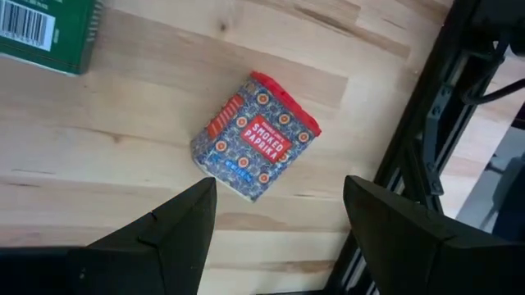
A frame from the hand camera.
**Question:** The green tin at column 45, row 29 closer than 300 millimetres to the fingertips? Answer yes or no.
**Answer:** yes

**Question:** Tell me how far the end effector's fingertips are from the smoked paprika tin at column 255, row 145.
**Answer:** roughly 0.092 metres

